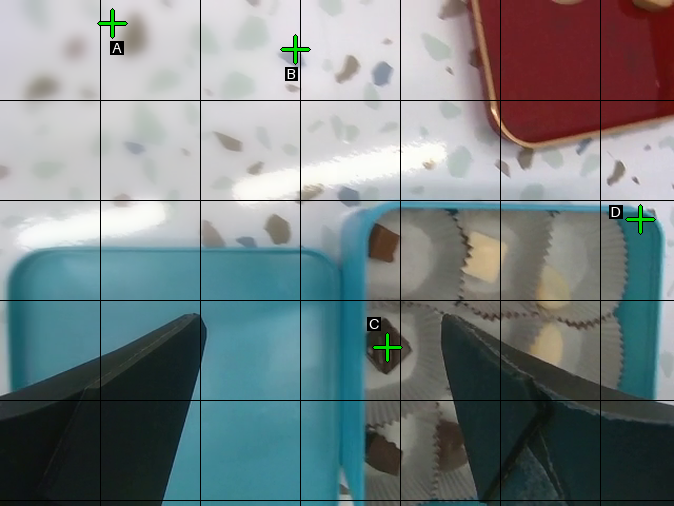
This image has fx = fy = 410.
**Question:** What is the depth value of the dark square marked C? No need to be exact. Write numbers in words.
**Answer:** Two hundred fifty-six millimetres

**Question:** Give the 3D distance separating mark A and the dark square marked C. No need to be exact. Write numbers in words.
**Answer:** Two hundred forty-nine millimetres

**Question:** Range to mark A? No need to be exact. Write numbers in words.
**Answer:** Two hundred thirty-two millimetres

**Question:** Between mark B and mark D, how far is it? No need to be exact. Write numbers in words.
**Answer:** Two hundred thirty-four millimetres

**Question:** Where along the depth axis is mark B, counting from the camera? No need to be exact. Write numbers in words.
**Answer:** Two hundred fifty-one millimetres

